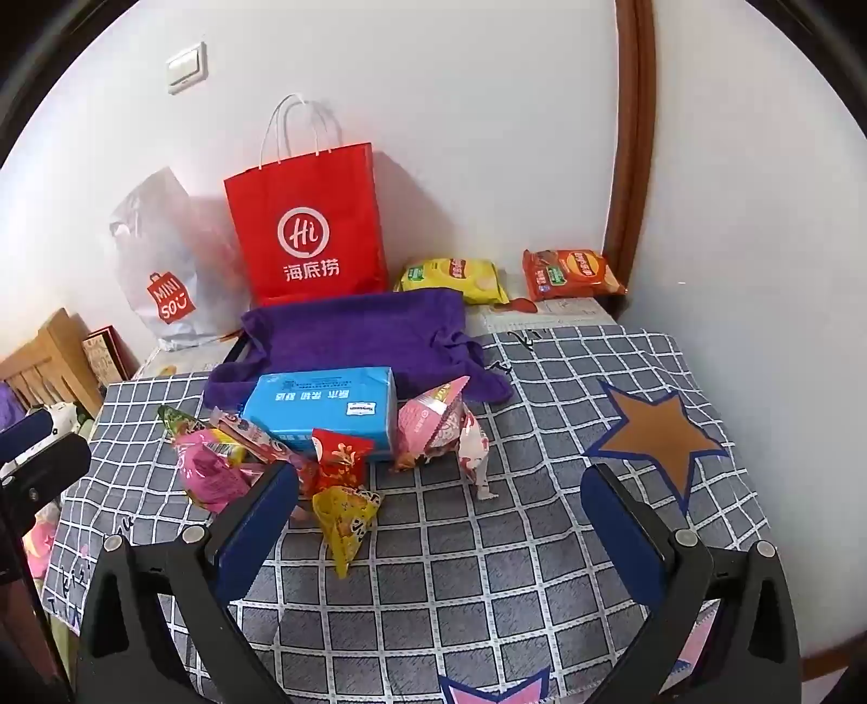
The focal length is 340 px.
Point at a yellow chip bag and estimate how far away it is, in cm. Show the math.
Pixel: (474, 277)
Edges: (400, 279), (499, 282)
Size in the image = √((499 − 400)² + (282 − 279)²) = 99 px
Actual size ≈ 16.8 cm
Distance from the camera = focal length × actual size ÷ size in the image = 340 × 16.8 ÷ 99 = 57.7 cm
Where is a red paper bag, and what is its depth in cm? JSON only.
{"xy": [305, 216], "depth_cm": 43.3}
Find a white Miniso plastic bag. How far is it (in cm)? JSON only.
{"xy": [179, 269], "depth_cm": 40.0}
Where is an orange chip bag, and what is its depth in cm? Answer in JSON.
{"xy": [555, 272], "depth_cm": 56.5}
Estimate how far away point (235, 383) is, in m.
0.360
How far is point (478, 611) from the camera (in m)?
0.202
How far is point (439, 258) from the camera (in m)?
0.616
